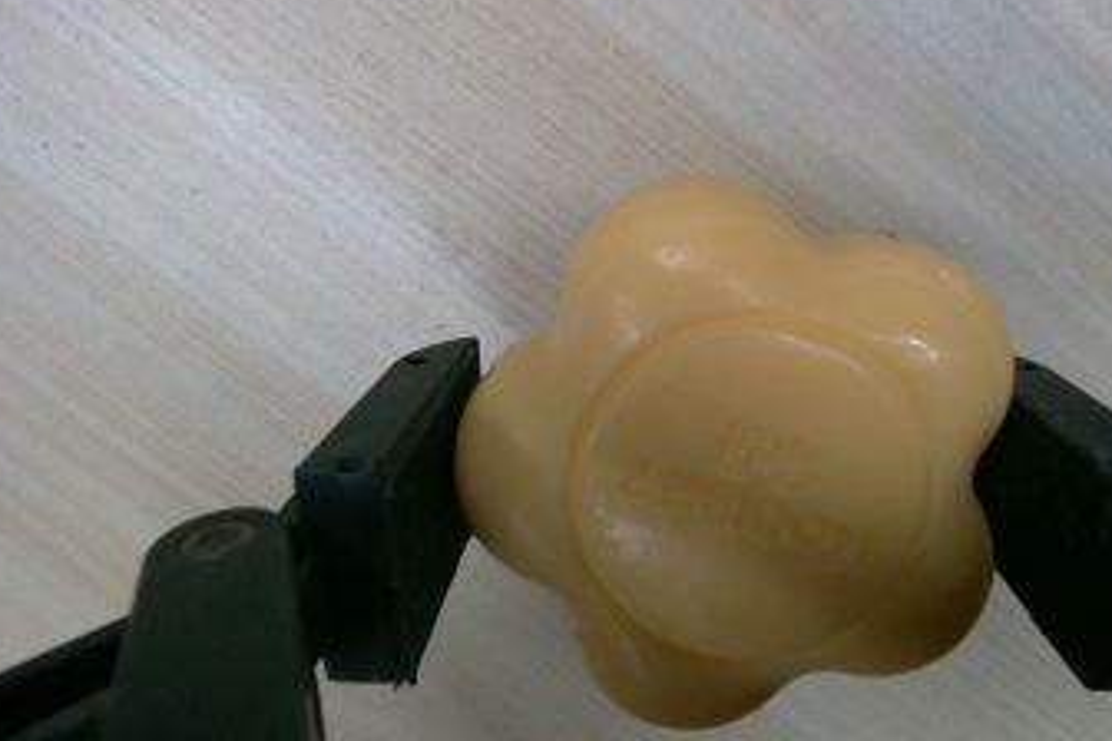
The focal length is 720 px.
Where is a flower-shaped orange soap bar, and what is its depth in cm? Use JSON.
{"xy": [723, 438], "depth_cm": 7.0}
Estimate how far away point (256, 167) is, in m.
0.123
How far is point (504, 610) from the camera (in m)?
0.141
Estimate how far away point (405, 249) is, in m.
0.125
